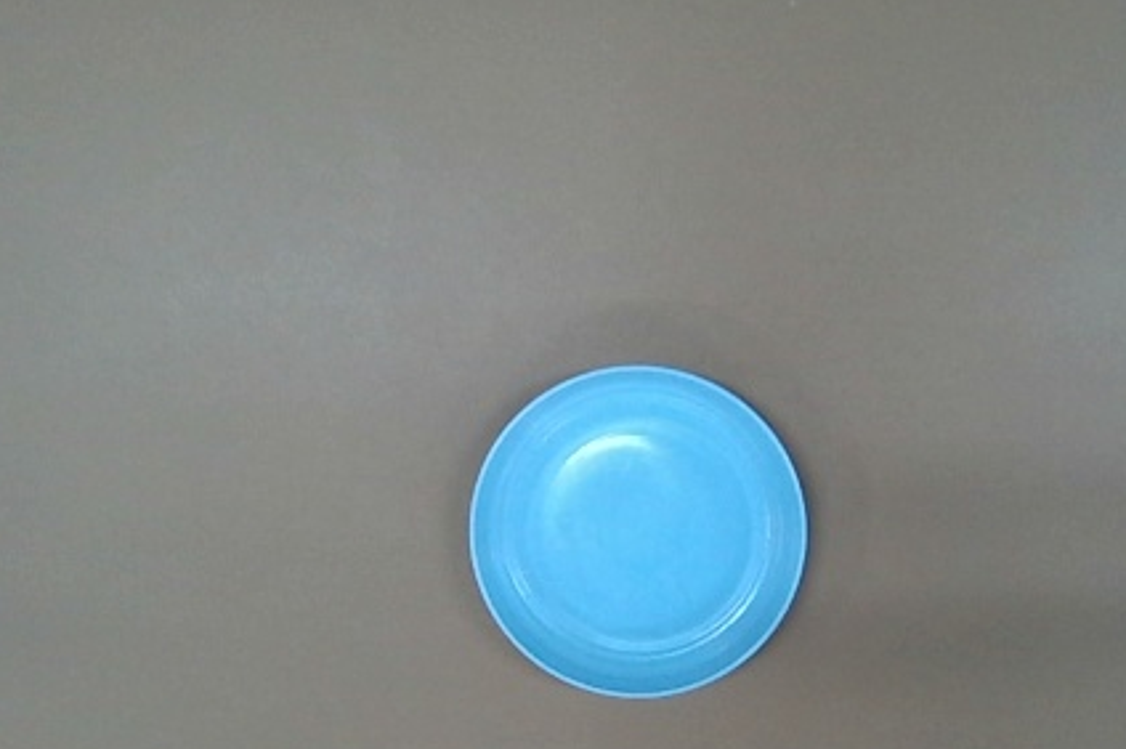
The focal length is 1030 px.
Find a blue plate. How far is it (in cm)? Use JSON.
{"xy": [641, 532], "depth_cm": 62.9}
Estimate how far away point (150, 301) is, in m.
0.625
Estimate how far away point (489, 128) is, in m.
0.607
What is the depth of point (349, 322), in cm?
62.4
